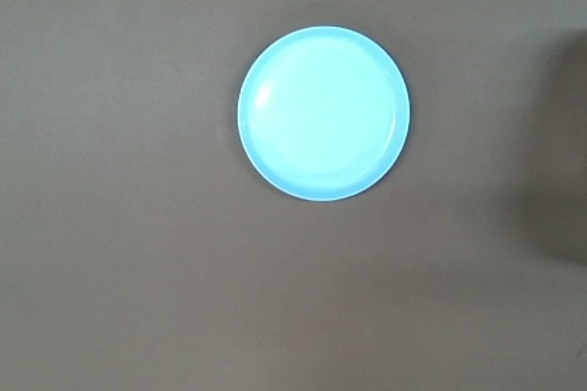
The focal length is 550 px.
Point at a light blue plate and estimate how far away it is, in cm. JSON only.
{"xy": [324, 107], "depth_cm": 60.0}
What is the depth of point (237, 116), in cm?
61.3
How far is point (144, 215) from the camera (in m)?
0.639
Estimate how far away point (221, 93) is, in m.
0.608
